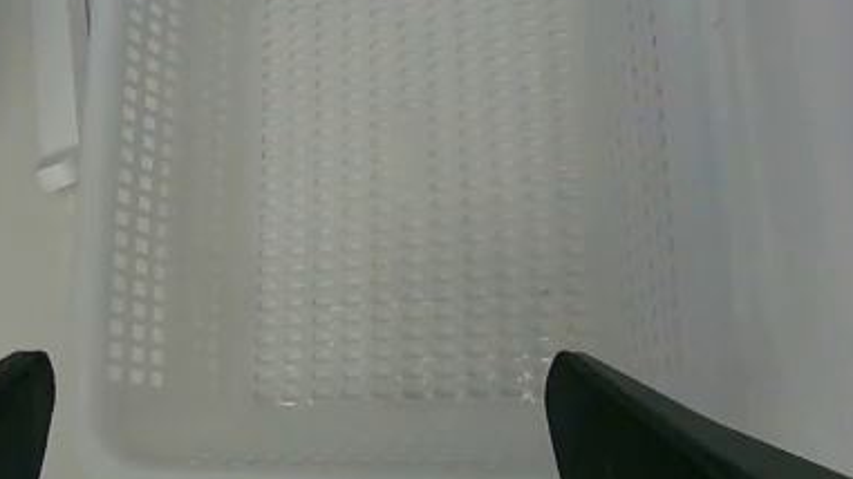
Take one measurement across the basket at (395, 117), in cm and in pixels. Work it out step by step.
True size ≈ 26.4 cm
Edges: (86, 115), (701, 115)
Size in pixels = 701 - 86 = 615 px
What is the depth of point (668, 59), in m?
0.330
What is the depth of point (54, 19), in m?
0.541
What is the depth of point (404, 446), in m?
0.432
